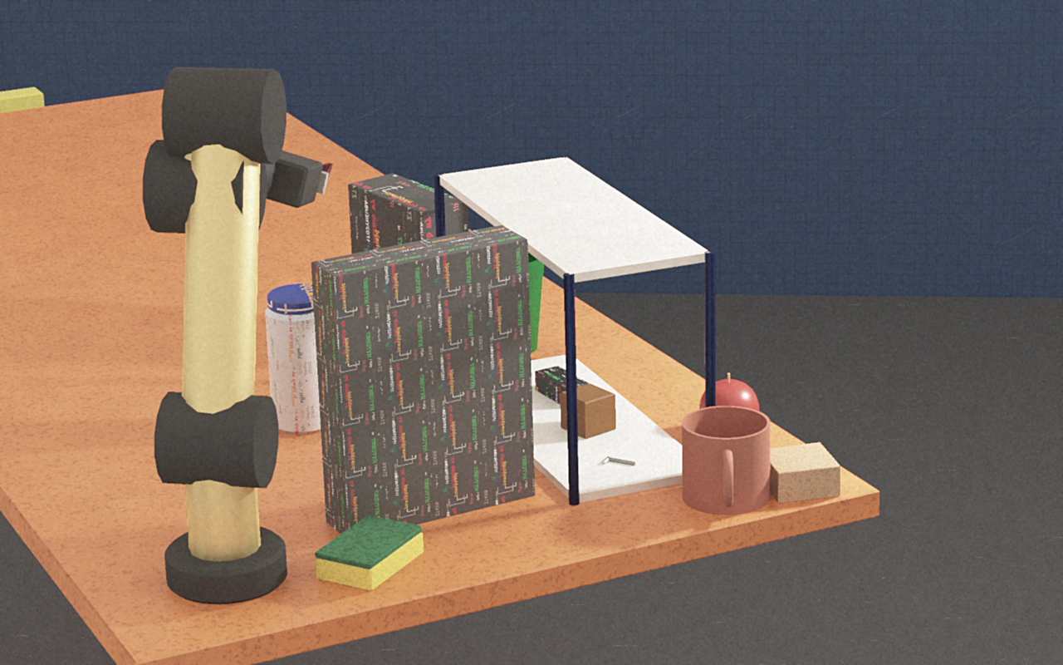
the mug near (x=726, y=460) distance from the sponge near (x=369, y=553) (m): 0.37
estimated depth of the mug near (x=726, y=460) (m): 2.63
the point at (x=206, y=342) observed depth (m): 2.48
